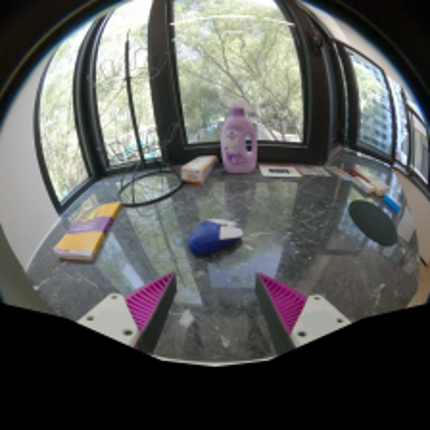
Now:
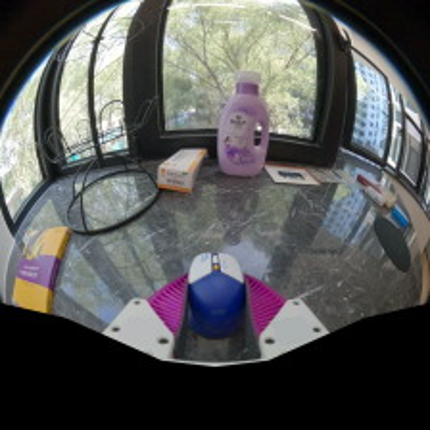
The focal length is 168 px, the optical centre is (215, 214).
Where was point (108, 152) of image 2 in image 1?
[148, 159]
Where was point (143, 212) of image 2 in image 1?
[171, 194]
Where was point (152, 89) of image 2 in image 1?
[175, 114]
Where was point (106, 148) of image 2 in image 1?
[144, 156]
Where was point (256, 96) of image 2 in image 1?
[243, 117]
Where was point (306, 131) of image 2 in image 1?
[297, 136]
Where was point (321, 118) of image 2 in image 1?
[306, 122]
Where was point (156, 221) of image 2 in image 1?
[178, 198]
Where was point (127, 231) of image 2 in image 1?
[161, 203]
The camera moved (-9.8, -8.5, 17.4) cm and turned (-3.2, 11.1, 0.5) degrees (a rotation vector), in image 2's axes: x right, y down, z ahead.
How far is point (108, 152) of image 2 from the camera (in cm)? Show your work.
Match in image 1: (148, 159)
Lens distortion: too large to triangulate
Depth ≈ 48.0 cm
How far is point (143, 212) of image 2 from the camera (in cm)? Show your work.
Match in image 1: (171, 194)
Lens distortion: too large to triangulate
Depth ≈ 29.8 cm
